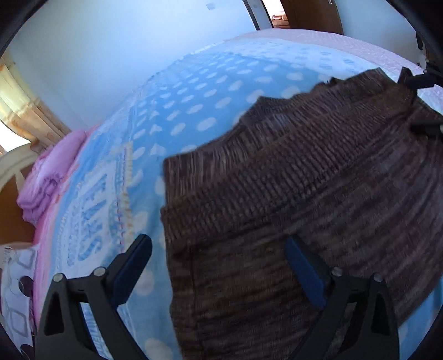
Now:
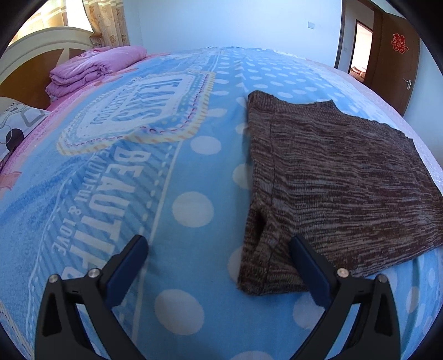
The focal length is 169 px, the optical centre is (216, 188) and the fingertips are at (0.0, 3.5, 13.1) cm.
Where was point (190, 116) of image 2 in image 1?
[122, 239]
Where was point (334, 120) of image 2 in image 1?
[269, 136]
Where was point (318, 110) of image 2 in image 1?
[247, 129]
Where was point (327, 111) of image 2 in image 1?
[259, 120]
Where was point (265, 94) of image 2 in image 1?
[175, 158]
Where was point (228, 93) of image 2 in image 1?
[143, 175]
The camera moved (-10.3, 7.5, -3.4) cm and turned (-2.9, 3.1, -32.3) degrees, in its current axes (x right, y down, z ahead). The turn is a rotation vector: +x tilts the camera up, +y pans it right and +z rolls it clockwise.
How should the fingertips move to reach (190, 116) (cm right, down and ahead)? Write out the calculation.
Match in image 1: (122, 239)
Lens distortion: too large to triangulate
Estimated depth ≈ 20.2 cm
Right of the camera ≈ -3.3 cm
Down from the camera ≈ -9.3 cm
From the fingertips = (right, down, depth) - fingertips = (-3.3, -9.3, 20.2) - (0.0, 3.5, 13.1) = (-3.3, -12.8, 7.1) cm
Between the fingers? no
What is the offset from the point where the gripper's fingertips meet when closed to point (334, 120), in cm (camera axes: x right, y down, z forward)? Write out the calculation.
Match in image 1: (269, 136)
Lens distortion: too large to triangulate
Estimated depth ≈ 18.3 cm
Right of the camera ≈ 16.8 cm
Down from the camera ≈ -9.6 cm
From the fingertips = (right, down, depth) - fingertips = (16.8, -9.6, 18.3) - (0.0, 3.5, 13.1) = (16.8, -13.1, 5.2) cm
Between the fingers? no
